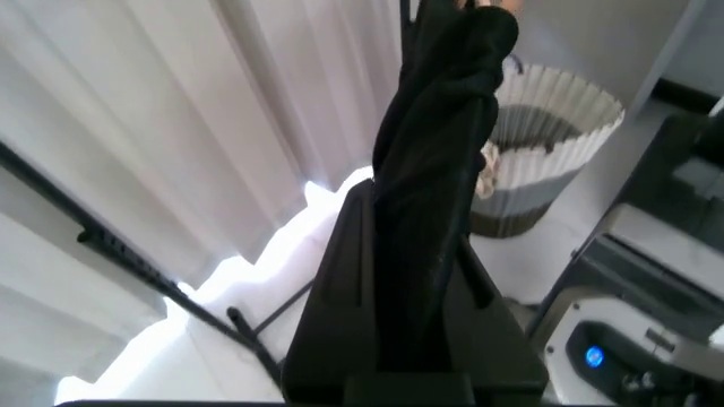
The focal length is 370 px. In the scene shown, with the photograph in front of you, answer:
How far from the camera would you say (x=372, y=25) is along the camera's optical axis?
1.140m

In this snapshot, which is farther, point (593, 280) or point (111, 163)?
point (111, 163)

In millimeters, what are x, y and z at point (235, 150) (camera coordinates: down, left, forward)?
(-165, 356, 1075)

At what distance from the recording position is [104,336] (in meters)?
1.136

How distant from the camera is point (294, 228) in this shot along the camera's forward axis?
1380mm

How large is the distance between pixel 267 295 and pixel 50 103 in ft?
2.560

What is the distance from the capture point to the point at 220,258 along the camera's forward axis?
128.7cm

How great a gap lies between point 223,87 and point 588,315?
0.926 m

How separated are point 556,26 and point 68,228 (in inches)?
71.20

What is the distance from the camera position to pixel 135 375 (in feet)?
3.666

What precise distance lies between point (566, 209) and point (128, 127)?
4.381 feet

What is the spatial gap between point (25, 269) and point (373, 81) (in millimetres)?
1110

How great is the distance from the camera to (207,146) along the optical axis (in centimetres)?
101.5

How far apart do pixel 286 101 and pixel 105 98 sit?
0.454 metres

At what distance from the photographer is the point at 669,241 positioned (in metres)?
0.423

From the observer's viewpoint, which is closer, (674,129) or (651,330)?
(651,330)

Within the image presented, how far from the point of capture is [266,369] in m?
1.068

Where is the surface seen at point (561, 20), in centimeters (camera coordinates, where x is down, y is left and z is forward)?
(-74.2, -81.1, 143.8)

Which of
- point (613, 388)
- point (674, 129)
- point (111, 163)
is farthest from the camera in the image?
point (111, 163)

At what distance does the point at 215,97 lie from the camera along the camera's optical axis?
953 mm

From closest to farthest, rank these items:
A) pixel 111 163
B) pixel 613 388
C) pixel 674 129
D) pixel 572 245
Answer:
pixel 613 388 → pixel 674 129 → pixel 111 163 → pixel 572 245

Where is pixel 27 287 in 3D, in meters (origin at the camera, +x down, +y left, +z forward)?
(0.201, 0.825, 0.914)

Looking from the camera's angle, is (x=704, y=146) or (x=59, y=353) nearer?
(x=704, y=146)
